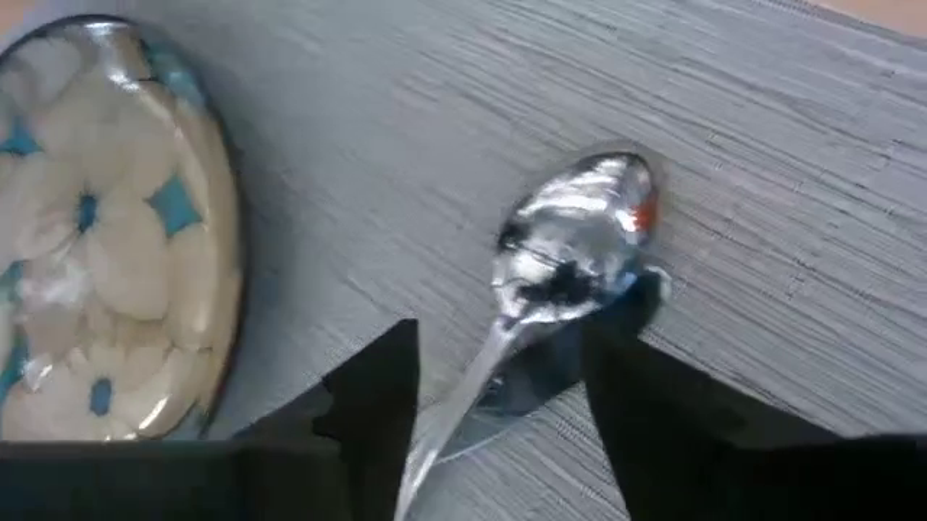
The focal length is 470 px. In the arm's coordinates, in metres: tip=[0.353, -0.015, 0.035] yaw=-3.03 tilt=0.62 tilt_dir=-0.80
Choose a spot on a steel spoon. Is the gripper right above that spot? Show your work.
Steel spoon: at (581, 248)
Spot straight below the gripper: (545, 336)
Error right in the image: about 0.011 m
Error up in the image: about 0.027 m
Image right, in the arm's axes = (cos(yaw), sin(yaw)) = (cos(-3.03), sin(-3.03)) = (-0.994, -0.111)
Image up, in the arm's axes = (-sin(yaw), cos(yaw)) = (0.111, -0.994)
Move = error right * image right + error up * image up = 0.011 * (-0.994, -0.111) + 0.027 * (0.111, -0.994) = (-0.008, -0.028) m
Target = tip + move = (0.353, -0.015) + (-0.008, -0.028) = (0.345, -0.043) m
Length of the move = sqrt((-0.008)^2 + (-0.028)^2) = 0.029 m
Lined up (within 0.02 m)? 0.029 >= 0.02, so no
